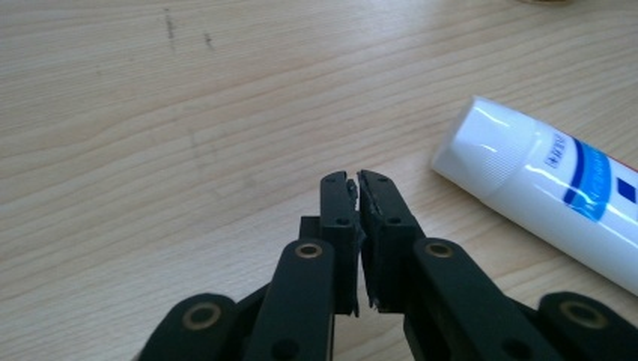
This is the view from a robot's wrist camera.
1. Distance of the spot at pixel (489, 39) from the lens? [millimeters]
It's 199 millimetres away.
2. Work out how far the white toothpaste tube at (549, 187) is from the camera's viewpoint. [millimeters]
Looks like 117 millimetres.
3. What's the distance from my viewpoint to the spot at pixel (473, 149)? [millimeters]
The depth is 124 millimetres.
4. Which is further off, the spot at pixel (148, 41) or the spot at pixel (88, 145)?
Farther: the spot at pixel (148, 41)
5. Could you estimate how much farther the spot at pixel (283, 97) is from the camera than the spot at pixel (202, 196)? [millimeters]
Just about 27 millimetres.
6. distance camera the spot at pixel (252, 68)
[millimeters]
The camera is 185 millimetres from the spot at pixel (252, 68).
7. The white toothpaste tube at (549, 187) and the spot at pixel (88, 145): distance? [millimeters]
It's about 203 millimetres.
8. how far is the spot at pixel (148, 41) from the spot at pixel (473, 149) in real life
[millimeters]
Around 189 millimetres.
